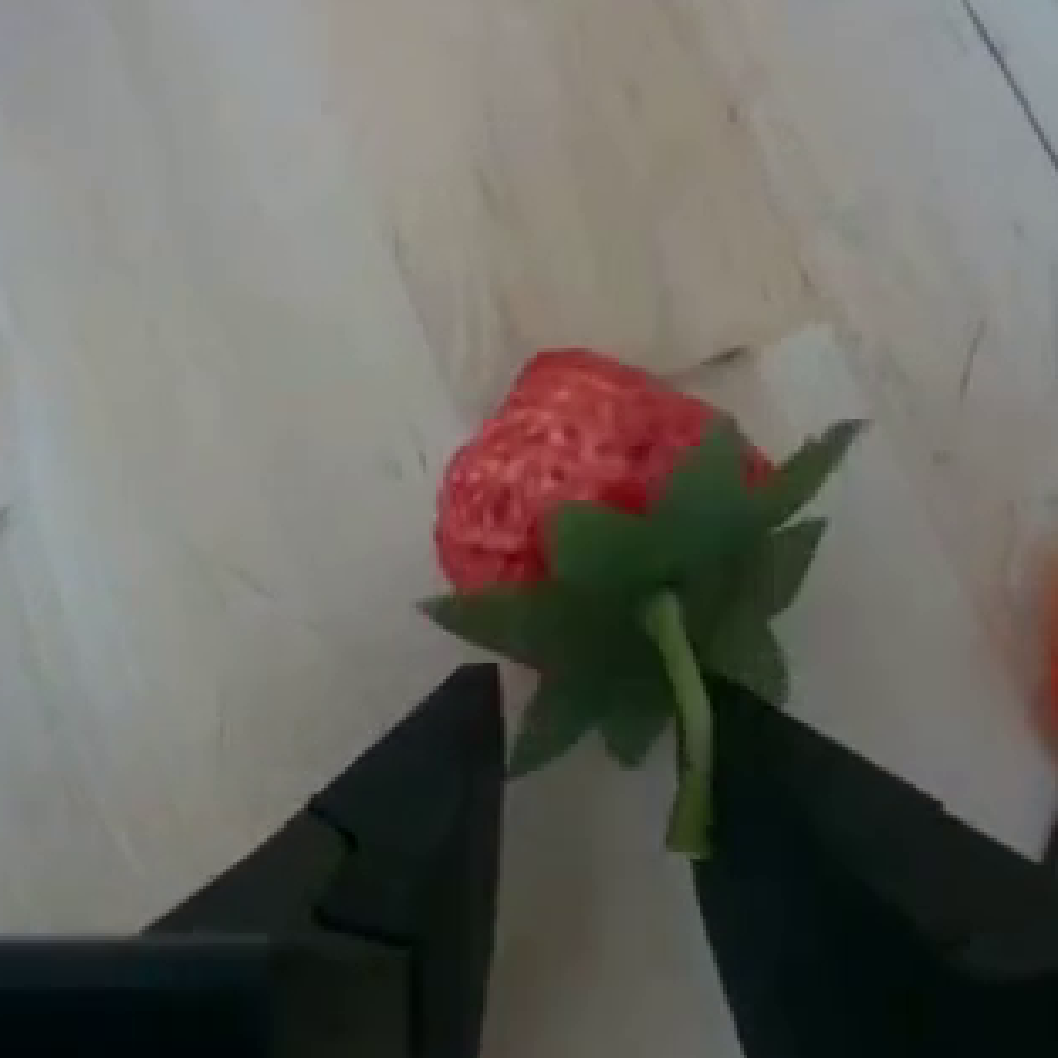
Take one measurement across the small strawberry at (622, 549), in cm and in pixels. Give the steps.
True span ≈ 3.6 cm
Edge pixels: (569, 747), (667, 388)
Apparent span = √((667 − 569)² + (747 − 388)²) = 372 px
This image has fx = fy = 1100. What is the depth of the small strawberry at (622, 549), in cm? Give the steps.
Distance from the camera = focal length × true span ÷ apparent span = 1100 × 3.6 ÷ 372 = 10.6 cm
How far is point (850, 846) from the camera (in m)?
0.069
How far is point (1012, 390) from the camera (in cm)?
12.5
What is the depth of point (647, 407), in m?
0.100
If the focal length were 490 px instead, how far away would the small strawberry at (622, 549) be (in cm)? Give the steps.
Distance from the camera = focal length × true span ÷ apparent span = 490 × 3.6 ÷ 372 = 4.7 cm
